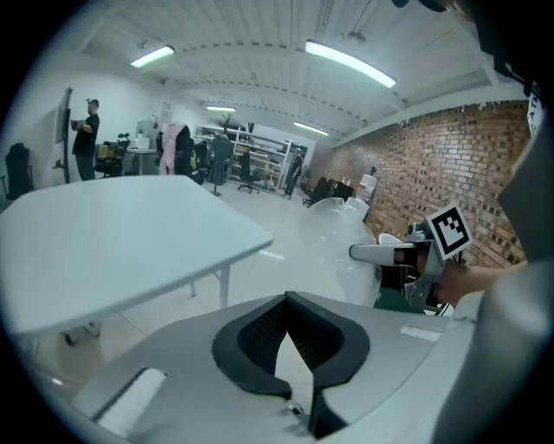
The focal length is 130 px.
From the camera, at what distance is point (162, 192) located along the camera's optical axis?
32.1 cm

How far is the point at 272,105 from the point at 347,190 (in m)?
3.429

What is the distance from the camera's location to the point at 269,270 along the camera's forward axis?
1161mm

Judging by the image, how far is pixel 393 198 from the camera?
1.395 m

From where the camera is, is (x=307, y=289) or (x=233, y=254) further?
(x=307, y=289)

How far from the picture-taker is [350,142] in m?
3.064

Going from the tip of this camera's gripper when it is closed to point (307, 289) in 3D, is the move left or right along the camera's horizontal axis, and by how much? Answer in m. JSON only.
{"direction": "right", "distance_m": 0.252}

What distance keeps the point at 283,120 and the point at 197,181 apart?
3.841 metres

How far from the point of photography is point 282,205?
10.869ft

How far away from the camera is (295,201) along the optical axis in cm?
420.2

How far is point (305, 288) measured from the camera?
1078 millimetres

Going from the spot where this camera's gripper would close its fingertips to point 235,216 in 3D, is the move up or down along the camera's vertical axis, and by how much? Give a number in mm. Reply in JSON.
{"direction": "up", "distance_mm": 73}

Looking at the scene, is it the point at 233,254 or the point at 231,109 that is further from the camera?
the point at 231,109

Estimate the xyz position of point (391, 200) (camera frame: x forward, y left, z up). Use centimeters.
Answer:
(142.3, -152.6, 31.3)

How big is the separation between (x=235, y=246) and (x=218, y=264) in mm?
48

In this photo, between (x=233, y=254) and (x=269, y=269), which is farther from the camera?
(x=269, y=269)

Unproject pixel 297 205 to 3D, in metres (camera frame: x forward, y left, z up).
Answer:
(3.752, -0.549, 0.523)

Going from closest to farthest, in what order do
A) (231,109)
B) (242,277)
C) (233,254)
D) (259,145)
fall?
(233,254)
(242,277)
(231,109)
(259,145)

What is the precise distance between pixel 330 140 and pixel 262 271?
4.931 metres

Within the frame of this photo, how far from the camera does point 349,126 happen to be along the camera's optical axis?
9.620 feet

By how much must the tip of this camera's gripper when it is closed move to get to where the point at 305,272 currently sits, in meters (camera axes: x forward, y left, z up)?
(1.161, -0.272, -0.445)

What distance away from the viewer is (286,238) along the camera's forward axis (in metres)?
1.808

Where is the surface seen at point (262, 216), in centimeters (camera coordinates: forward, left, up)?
(232.7, 28.3, 13.5)

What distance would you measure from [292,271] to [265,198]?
263.1 cm

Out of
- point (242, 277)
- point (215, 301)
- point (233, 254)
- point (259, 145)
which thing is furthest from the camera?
point (259, 145)

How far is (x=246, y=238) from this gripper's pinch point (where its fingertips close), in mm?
173

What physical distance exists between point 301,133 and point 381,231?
4158 mm
